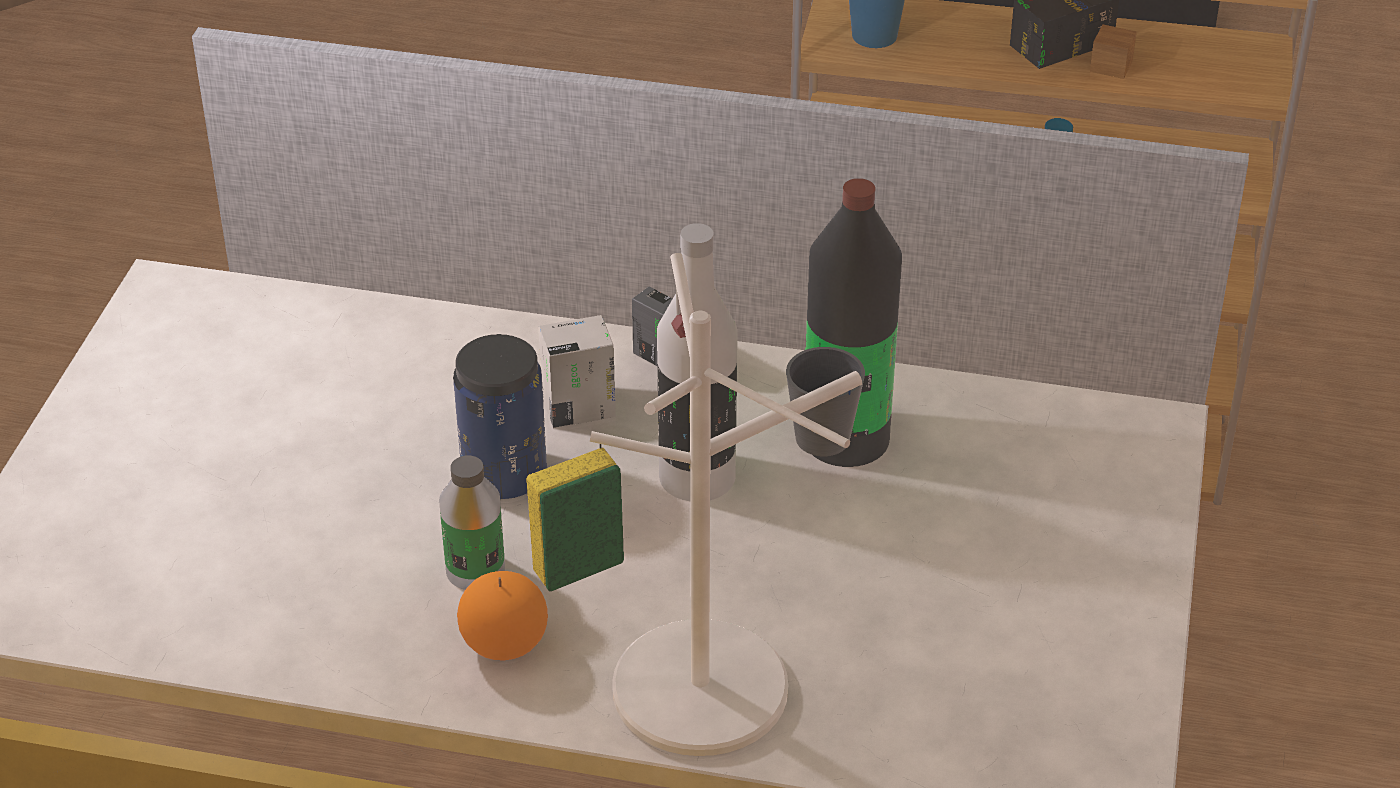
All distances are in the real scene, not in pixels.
The estimated distance from point (1182, 108) to point (529, 258) is 0.94 m.
As the crow flies, point (1069, 12) to the jar at (501, 410) is 1.28 m.
Along the camera's viewing axis, the box at (577, 371) is 2.44 m out.
